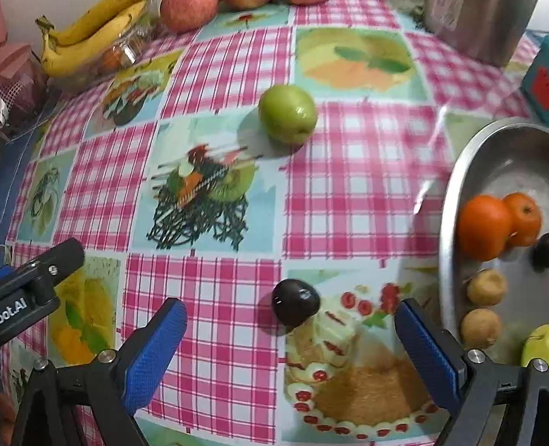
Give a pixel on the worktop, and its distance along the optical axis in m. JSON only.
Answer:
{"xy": [333, 198], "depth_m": 0.166}

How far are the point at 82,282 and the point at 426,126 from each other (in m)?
0.316

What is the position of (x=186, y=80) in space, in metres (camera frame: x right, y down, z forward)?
(-0.090, -0.143, 0.229)

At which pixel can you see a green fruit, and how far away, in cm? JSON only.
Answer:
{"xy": [288, 114], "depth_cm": 15.5}

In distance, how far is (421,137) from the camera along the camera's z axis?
0.167 meters

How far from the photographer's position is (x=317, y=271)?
15.5 centimetres

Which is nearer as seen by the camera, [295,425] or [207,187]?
[295,425]

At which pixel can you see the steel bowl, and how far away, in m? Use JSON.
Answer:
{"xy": [506, 147], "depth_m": 0.132}

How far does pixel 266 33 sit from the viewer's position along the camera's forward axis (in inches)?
9.12

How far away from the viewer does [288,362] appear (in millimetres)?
142

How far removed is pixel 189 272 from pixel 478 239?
0.592ft

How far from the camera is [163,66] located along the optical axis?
0.817 feet

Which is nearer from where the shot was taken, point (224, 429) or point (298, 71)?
point (224, 429)

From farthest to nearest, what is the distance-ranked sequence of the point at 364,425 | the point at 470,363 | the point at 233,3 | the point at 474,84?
the point at 233,3 > the point at 474,84 > the point at 364,425 > the point at 470,363

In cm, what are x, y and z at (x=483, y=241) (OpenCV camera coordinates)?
(11.5, 1.0, 11.2)

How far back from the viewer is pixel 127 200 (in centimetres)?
20.0

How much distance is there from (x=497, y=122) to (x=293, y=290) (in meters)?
0.181

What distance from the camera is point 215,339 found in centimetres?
15.4

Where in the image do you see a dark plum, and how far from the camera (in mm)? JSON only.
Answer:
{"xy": [296, 302], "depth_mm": 134}

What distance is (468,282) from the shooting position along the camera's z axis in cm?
13.2
